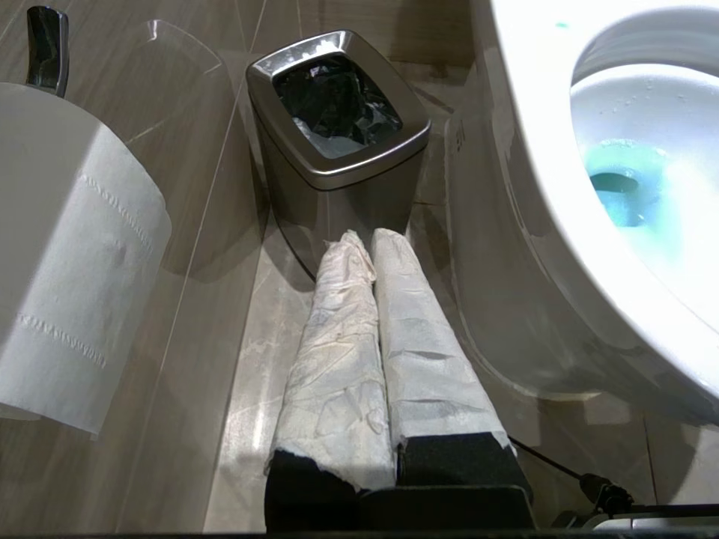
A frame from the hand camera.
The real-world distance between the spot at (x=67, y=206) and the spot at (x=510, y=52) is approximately 452 mm.
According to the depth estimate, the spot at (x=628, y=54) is 535 mm from the camera.
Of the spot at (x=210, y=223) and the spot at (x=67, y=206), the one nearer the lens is the spot at (x=67, y=206).
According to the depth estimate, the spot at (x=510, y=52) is 483 mm from the camera.
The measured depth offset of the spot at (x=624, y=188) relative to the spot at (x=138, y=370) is 242 mm.
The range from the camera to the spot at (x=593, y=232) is 386 mm.
